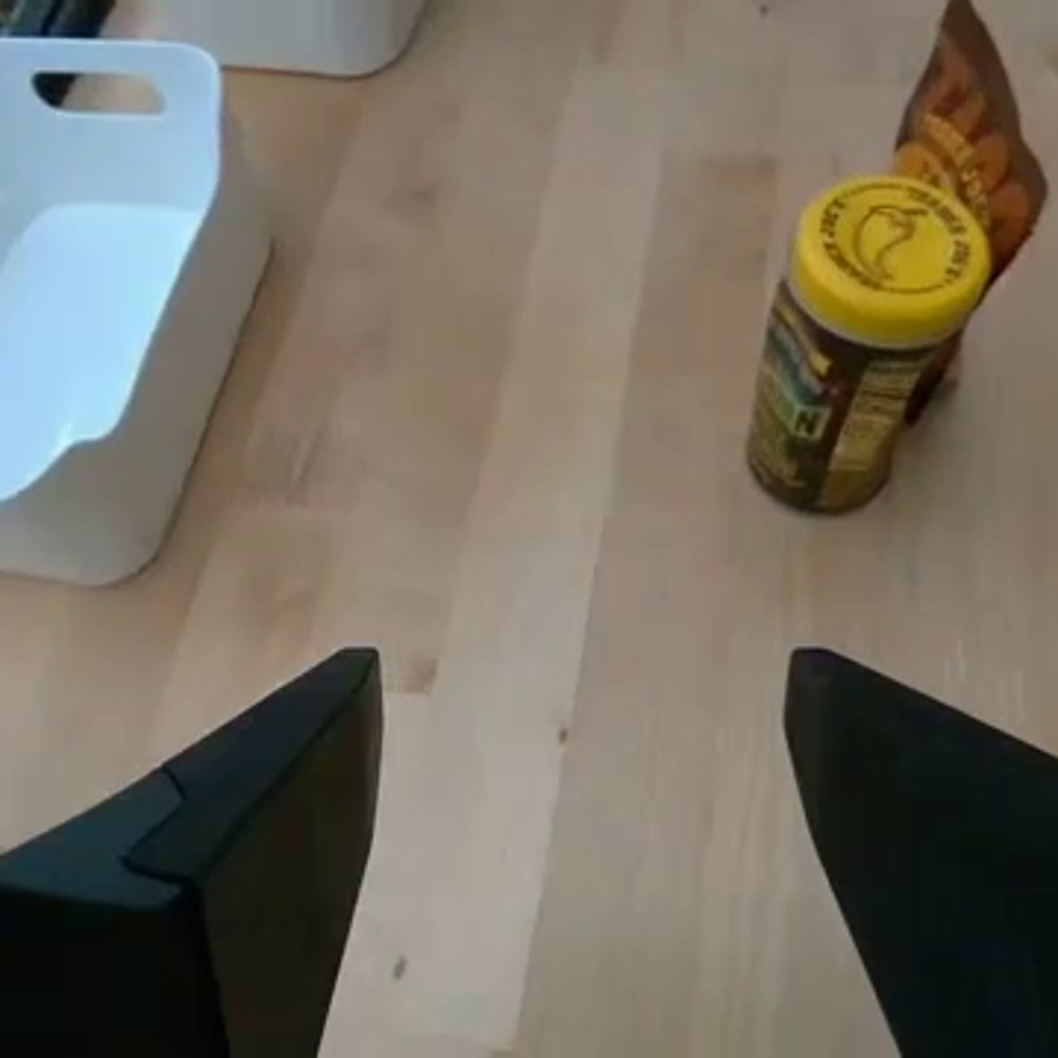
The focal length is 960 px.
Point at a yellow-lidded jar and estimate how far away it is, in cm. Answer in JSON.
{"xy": [889, 263], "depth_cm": 23.8}
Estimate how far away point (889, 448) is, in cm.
29.7
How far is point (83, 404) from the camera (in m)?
0.386
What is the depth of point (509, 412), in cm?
36.1
